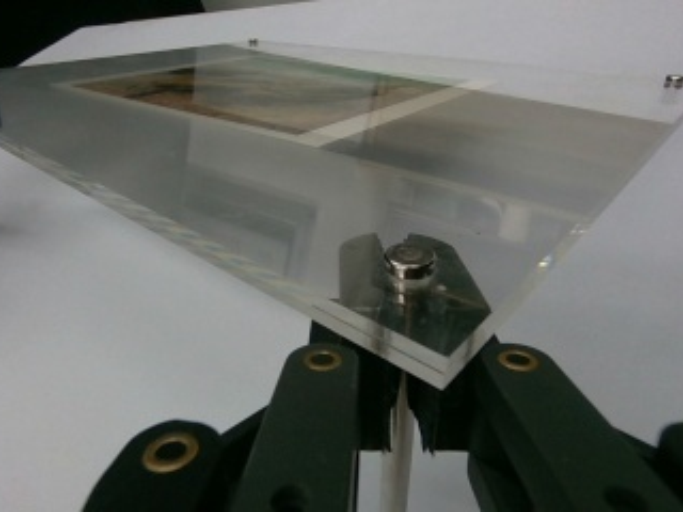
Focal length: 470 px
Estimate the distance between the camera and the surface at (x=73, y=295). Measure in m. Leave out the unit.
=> 0.232
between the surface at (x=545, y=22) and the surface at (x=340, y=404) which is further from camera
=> surface at (x=545, y=22)
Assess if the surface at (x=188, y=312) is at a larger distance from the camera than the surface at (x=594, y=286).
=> Yes
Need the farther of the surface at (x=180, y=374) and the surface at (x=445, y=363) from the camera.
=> surface at (x=180, y=374)
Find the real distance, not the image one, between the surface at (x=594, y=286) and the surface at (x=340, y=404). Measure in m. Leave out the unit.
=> 0.132
